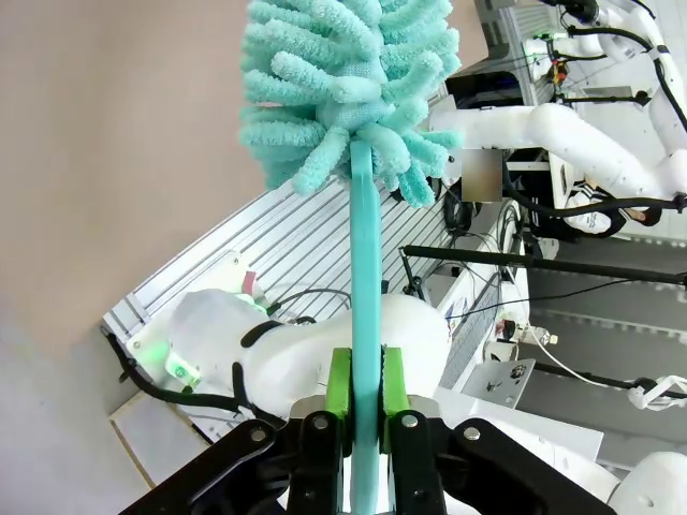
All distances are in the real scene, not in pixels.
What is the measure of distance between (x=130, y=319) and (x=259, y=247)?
256 mm

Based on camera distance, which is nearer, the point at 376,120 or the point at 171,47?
the point at 376,120

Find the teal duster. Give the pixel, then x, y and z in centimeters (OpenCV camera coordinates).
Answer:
(344, 86), at (0.0, -5.8, 11.9)

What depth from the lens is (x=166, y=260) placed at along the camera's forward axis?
1.345 ft

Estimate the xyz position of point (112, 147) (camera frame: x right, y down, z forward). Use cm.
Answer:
(-24.5, -12.2, 34.5)

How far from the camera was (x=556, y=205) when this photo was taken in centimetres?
196.6

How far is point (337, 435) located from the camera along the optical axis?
103mm

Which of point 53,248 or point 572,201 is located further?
point 572,201

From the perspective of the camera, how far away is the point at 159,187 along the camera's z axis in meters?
0.393

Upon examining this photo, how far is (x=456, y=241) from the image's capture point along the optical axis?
1.158 meters

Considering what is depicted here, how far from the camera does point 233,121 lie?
0.449m

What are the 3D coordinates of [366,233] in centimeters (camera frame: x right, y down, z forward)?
(0.7, -1.0, 12.8)

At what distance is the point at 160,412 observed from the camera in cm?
112.6

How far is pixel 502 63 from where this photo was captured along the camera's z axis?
1659mm

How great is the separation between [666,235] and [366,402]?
4153 mm

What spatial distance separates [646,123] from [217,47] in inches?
139.32

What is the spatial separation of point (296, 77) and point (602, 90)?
8.187 feet

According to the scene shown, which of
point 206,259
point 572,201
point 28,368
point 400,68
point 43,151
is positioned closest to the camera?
point 400,68
